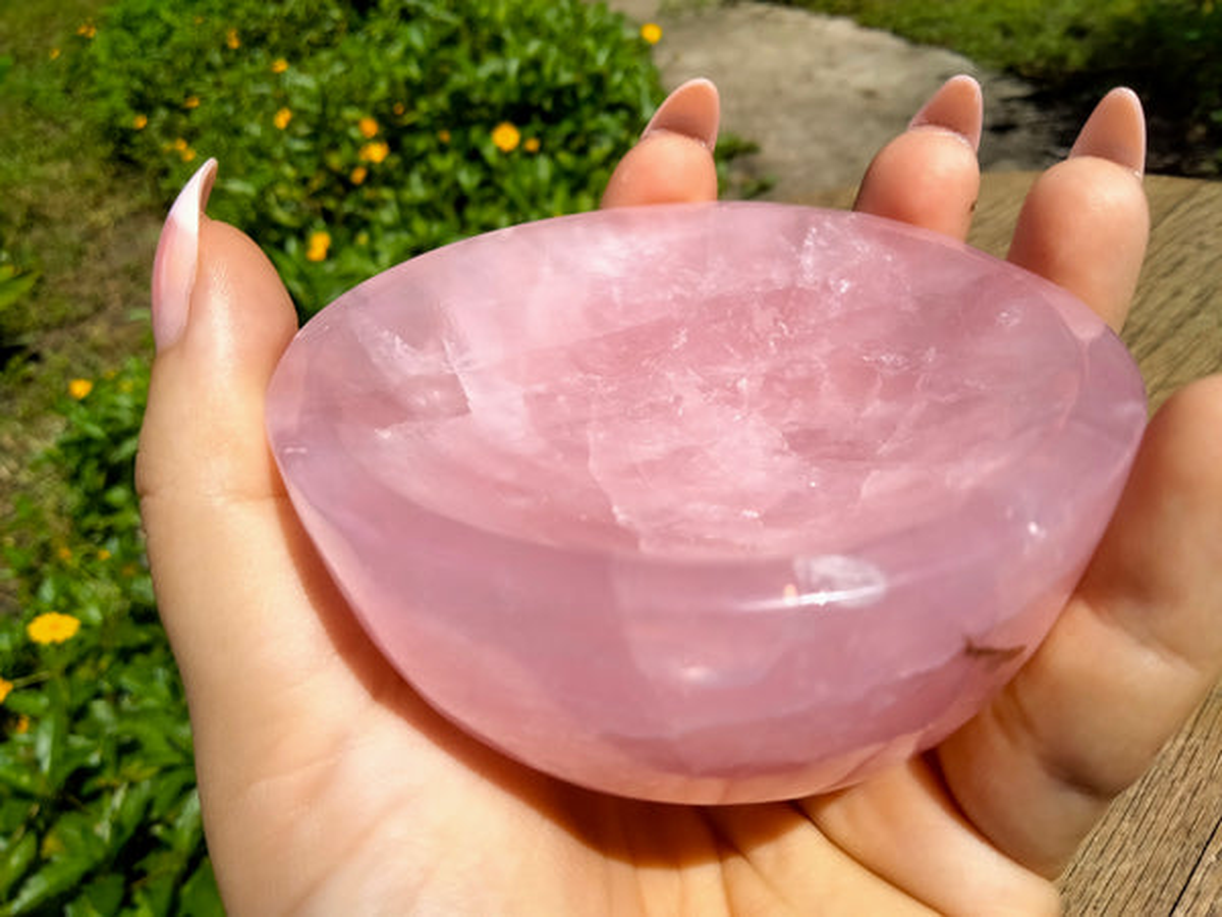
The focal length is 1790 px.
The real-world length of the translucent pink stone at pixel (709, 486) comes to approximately 9 centimeters.
